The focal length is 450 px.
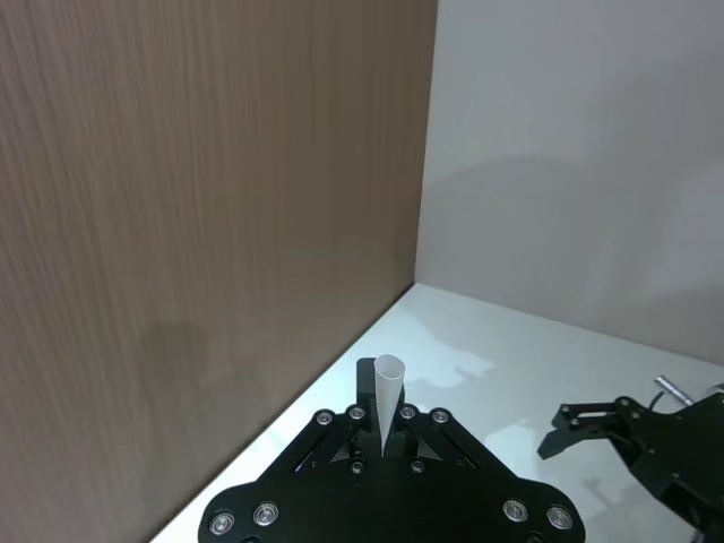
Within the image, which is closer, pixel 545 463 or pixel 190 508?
pixel 190 508

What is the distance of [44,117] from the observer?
23.7 centimetres

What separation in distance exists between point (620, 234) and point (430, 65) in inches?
15.36

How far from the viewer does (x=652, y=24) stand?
1.790 ft

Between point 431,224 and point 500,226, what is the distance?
0.124m

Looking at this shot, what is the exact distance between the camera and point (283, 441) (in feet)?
1.663

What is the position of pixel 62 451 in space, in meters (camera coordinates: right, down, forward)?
(-0.205, 0.123, 0.303)

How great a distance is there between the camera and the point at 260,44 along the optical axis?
1.183ft

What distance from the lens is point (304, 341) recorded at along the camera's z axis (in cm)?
57.3

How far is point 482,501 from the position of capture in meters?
0.127

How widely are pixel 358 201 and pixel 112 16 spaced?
0.373m

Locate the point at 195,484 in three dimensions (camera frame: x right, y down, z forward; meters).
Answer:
(-0.168, 0.214, 0.447)

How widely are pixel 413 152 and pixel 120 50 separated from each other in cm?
51.7

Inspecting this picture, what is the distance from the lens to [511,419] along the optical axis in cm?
56.7

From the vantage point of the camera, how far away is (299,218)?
0.482m

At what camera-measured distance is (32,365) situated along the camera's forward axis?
26.8 centimetres

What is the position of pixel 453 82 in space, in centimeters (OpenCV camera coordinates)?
(14.4, -30.0, 69.3)

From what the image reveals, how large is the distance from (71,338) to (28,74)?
158 millimetres

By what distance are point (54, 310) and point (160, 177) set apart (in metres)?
0.110

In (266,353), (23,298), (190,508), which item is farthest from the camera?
(266,353)

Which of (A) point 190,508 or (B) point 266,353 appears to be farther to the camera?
(B) point 266,353

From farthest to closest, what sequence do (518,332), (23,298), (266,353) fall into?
(518,332)
(266,353)
(23,298)

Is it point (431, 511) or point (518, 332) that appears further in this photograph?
point (518, 332)
